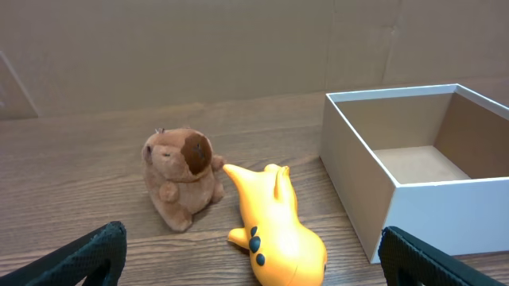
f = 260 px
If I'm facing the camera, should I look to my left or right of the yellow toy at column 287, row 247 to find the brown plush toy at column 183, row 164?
Right

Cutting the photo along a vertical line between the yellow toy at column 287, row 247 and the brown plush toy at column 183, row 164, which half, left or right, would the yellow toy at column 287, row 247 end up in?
Right

